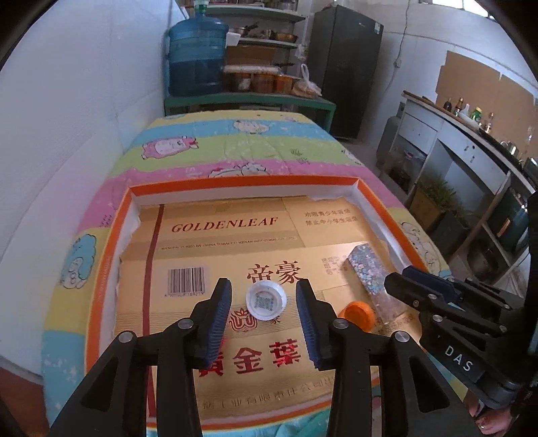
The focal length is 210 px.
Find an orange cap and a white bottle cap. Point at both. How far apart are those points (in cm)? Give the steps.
Orange cap: pixel (357, 311), depth ≈ 15.6 cm
White bottle cap: pixel (266, 296), depth ≈ 15.6 cm
Difference across the image ≈ 8.1 cm
Depth difference = 15.6 - 15.6 = 0.0 cm
Total distance = √(difference across the image² + depth difference²) = √(8.1² + 0.0²) = 8.1 cm
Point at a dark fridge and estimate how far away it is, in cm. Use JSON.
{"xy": [348, 67], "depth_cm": 141.0}
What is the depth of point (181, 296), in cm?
15.3
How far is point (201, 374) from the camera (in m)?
0.12
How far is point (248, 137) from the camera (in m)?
0.41
